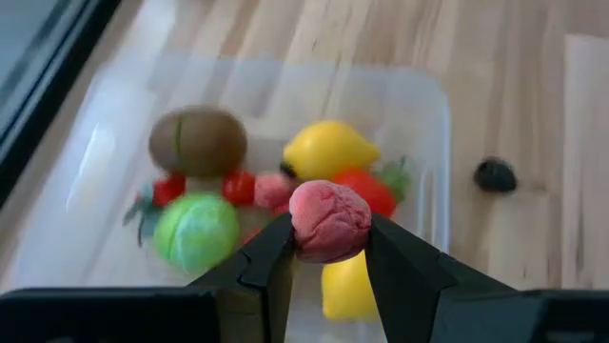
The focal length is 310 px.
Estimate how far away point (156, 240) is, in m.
0.192
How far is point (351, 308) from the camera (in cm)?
17.0
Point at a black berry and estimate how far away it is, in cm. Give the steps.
Location: (496, 180)
Endpoints: (495, 157), (495, 191)
Apparent size = 191 - 157 = 34 px
Real size ≈ 2.3 cm
Distance = focal length · real size / apparent size = 310 · 2.3 / 34 = 21.0 cm
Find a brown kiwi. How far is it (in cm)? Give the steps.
Location: (197, 143)
Endpoints: (148, 142), (246, 142)
Apparent size = 246 - 148 = 98 px
Real size ≈ 6.6 cm
Distance = focal length · real size / apparent size = 310 · 6.6 / 98 = 20.9 cm
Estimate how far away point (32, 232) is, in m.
0.228
